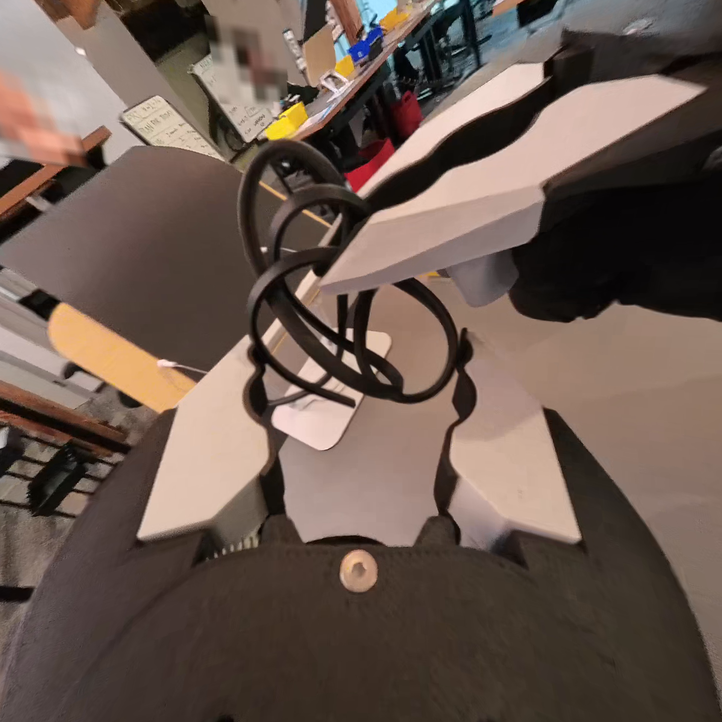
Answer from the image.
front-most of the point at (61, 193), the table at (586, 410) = the table at (586, 410)
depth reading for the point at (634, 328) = 0.342 metres
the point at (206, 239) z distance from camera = 0.417 metres
